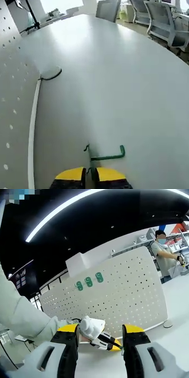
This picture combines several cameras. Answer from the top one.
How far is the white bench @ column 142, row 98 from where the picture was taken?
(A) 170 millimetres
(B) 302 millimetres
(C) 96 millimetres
A

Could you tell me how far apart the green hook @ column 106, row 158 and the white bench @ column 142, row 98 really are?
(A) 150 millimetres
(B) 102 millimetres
B

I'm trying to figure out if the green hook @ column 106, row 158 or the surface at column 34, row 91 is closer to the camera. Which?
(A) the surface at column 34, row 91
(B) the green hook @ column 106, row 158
B

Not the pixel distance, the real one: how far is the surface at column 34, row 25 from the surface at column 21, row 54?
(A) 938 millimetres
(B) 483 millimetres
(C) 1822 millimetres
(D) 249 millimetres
C

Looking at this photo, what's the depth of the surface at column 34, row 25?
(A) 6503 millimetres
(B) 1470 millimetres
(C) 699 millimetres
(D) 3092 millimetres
B

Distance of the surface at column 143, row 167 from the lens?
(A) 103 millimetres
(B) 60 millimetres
A

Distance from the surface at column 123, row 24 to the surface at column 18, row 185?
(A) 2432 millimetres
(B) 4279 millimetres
B

